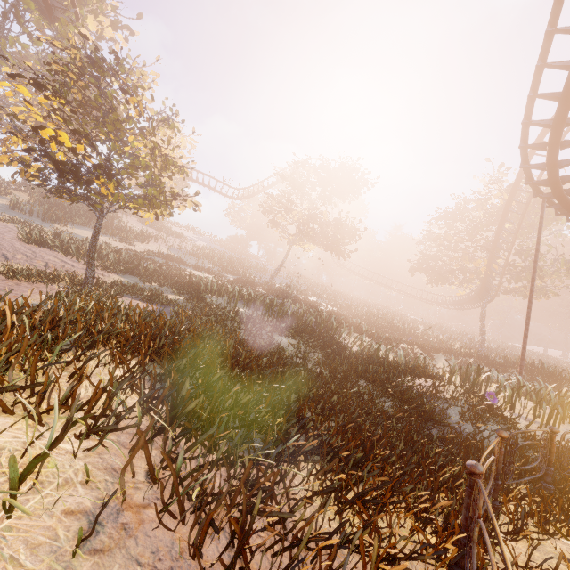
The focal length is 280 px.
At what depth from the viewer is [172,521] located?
5.79 feet

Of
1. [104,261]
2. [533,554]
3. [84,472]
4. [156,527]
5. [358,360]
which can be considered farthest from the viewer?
[104,261]

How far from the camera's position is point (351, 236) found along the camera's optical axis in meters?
30.2

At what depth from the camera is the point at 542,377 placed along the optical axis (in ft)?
64.4

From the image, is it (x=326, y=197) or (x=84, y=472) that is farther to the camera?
(x=326, y=197)

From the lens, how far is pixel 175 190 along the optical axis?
934 cm

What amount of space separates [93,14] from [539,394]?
35018mm

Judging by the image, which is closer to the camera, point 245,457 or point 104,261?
point 245,457

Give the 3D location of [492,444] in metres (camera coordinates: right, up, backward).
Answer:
(2.65, -2.05, -3.65)

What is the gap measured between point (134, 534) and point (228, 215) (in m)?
74.6

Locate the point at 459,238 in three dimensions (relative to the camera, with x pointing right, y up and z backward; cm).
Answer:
(1866, 501, -3055)

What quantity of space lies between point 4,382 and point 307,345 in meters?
9.50

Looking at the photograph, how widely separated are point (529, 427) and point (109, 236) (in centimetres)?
3227

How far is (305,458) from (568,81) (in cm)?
1328

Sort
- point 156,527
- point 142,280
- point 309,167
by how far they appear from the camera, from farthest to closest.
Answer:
point 309,167 > point 142,280 > point 156,527

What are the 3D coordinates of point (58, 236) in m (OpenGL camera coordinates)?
(-12.84, 2.75, -16.14)

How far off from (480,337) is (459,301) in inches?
476

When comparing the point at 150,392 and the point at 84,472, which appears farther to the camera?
the point at 150,392

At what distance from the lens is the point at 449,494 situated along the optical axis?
3.99 metres

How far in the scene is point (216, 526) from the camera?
1641 millimetres

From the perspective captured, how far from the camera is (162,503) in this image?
1766 mm

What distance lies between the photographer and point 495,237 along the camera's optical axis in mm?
26359

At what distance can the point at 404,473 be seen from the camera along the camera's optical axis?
13.9 feet
